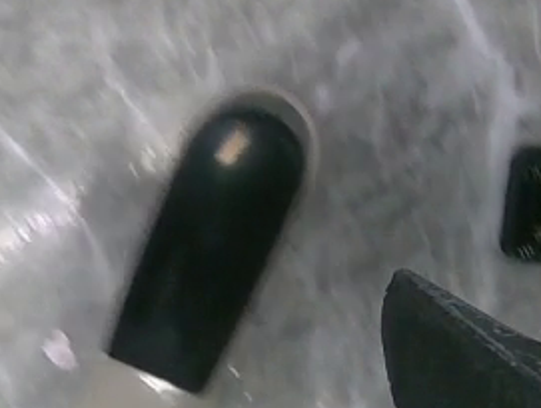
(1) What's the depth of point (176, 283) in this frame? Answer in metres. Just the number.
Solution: 0.165
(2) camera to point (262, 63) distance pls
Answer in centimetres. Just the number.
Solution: 21.9
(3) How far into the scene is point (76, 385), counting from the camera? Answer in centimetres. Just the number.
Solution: 22.5
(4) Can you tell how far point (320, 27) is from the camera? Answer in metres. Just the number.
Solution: 0.218
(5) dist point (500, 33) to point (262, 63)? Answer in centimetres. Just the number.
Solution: 6.5
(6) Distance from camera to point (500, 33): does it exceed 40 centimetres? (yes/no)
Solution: No.
